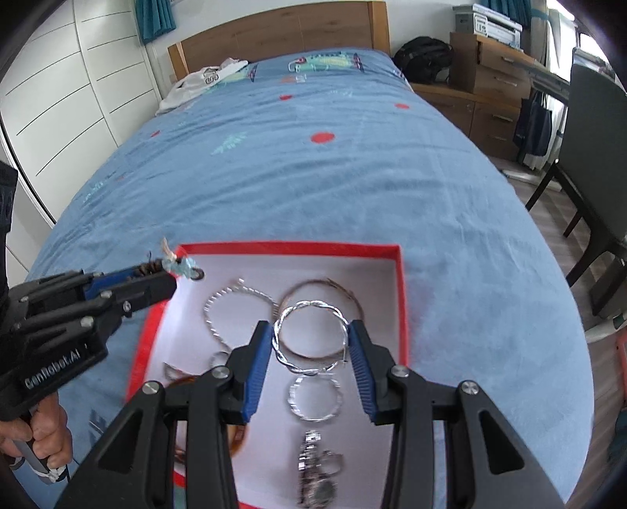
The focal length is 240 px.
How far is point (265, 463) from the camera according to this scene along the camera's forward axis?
128mm

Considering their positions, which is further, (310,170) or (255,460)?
(310,170)

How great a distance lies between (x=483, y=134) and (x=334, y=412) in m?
1.717

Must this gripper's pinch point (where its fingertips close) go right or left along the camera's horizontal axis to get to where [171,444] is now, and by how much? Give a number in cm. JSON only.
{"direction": "left", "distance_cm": 4.8}

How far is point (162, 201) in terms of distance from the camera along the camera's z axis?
33.9cm

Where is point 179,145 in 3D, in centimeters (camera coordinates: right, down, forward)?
(-33.9, -30.9, 50.5)

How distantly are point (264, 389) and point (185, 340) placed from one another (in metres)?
0.091

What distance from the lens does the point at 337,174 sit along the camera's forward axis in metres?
0.300

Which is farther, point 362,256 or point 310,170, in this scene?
point 310,170

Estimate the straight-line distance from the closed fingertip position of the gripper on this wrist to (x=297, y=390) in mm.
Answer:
65

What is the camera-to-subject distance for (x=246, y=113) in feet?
1.846

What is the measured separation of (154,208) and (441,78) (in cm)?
171.4

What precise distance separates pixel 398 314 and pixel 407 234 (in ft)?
0.327

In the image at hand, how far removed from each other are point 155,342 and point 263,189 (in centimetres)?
22.9

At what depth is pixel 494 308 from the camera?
6.28 inches

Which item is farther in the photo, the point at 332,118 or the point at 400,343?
the point at 332,118

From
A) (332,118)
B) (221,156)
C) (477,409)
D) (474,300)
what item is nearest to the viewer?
(477,409)

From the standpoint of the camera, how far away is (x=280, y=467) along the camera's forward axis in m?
0.125

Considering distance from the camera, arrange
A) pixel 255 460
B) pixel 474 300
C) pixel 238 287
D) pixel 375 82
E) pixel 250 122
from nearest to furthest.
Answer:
pixel 255 460, pixel 474 300, pixel 238 287, pixel 250 122, pixel 375 82

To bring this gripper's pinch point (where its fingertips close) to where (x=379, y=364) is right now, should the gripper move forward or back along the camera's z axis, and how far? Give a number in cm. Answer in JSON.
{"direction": "back", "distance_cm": 4.7}

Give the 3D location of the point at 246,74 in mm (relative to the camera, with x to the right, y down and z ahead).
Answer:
(-347, -1032, 979)

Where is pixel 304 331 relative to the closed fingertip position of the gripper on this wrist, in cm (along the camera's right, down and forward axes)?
(-0.5, 1.7, 5.6)

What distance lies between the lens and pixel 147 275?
133 mm

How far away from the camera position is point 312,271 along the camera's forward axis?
0.690ft

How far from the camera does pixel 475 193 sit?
252mm

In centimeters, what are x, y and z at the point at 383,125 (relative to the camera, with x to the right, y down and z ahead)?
(14.7, -27.7, 40.8)

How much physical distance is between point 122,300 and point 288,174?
273 millimetres
